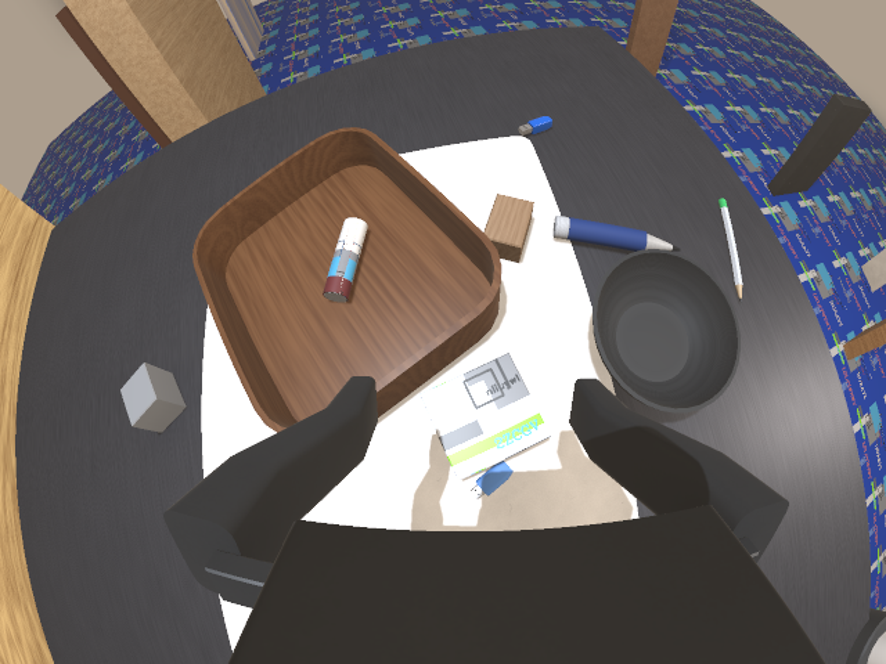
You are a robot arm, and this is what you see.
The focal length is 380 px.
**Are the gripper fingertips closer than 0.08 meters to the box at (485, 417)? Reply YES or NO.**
NO

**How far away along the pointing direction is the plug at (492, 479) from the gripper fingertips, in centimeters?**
Around 8.3 centimeters forward.

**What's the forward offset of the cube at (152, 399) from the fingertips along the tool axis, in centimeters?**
Approx. 9.9 centimeters.

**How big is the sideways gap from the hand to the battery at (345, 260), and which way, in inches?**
From here, 3.6 inches to the left.

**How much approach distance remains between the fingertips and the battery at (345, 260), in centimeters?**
Still 17.1 centimeters.

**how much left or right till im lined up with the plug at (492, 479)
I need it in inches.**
0.8 inches to the right to line up with the plug at (492, 479).

